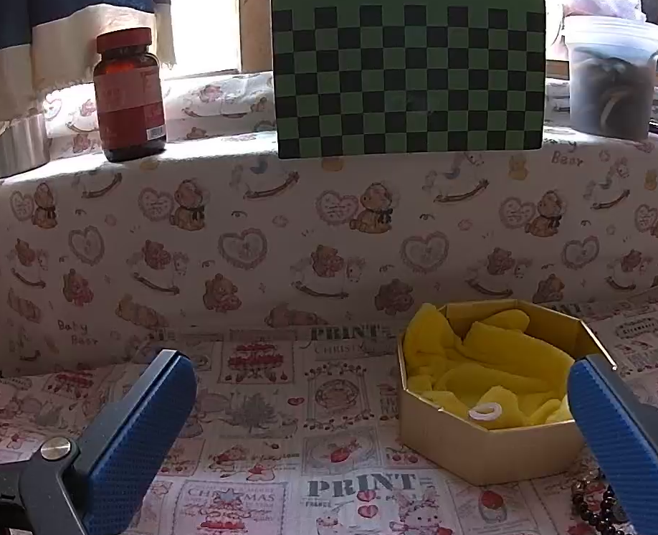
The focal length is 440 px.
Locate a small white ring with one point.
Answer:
[485,412]

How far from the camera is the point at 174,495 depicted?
0.195 m

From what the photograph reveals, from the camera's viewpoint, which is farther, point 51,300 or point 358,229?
point 51,300

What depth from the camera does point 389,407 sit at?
0.256 meters

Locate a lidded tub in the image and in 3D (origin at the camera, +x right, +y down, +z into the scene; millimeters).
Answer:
[614, 79], at (234, -153, 283)

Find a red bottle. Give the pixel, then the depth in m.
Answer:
(130, 97), 0.294 m

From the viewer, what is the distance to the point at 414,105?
252 millimetres

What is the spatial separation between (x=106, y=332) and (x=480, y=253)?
1.048ft

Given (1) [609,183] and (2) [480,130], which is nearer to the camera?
(2) [480,130]

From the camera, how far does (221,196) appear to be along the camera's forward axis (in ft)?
0.989

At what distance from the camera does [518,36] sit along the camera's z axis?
0.752ft

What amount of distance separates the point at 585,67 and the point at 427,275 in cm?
22.6

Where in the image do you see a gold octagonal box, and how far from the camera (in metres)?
(489, 448), 0.181 metres

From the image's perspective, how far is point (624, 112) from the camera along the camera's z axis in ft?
0.959

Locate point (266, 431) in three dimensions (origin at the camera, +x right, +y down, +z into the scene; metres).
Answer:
(-0.038, 0.098, 0.250)

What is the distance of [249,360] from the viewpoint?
12.23 inches

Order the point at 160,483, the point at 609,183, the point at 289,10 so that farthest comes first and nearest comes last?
the point at 609,183, the point at 289,10, the point at 160,483

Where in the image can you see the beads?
(611,531)

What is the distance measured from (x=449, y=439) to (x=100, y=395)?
0.242 meters

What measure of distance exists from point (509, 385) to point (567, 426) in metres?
0.069

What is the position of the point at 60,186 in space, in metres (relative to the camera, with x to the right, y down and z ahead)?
(-0.214, -0.058, 0.298)

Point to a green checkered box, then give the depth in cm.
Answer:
(410, 57), 23.8 cm

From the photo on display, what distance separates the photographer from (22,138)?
330mm
